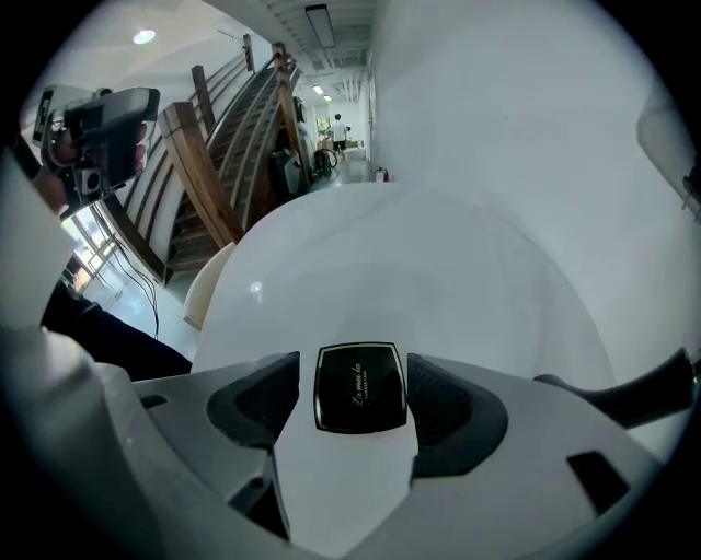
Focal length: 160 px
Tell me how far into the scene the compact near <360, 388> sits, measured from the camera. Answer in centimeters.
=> 11 cm
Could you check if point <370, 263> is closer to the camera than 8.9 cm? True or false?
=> false
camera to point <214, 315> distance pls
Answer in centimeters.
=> 18 cm
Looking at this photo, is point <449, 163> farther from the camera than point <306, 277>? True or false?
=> true
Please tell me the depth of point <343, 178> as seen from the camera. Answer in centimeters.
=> 278 cm
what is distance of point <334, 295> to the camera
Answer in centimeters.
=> 19 cm
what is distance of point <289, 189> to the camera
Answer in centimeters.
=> 198 cm
